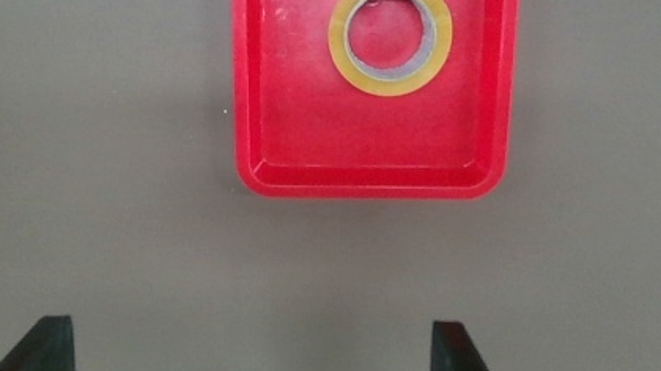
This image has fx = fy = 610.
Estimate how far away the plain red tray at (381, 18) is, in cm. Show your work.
Actual size ≈ 26.5 cm
Edge pixels: (233, 18), (516, 18)
Size in the image = 516 − 233 = 283 px
Distance from the camera = focal length × actual size ÷ size in the image = 610 × 26.5 ÷ 283 = 57.1 cm
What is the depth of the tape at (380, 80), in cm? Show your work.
Actual size ≈ 11.4 cm
Edge pixels: (329, 33), (452, 33)
Size in the image = 452 − 329 = 123 px
Distance from the camera = focal length × actual size ÷ size in the image = 610 × 11.4 ÷ 123 = 56.5 cm
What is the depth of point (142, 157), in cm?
63.8
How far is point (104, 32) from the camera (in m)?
0.610
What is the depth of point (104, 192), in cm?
64.8
